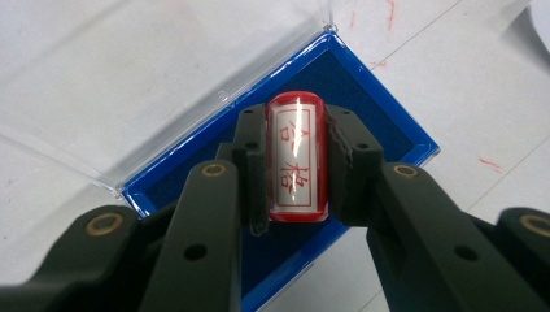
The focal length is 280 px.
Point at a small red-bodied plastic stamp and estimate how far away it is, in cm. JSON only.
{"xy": [296, 131], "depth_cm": 10.1}
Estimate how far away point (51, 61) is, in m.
0.156
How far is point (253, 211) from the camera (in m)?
0.089
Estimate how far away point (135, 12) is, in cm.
16.2
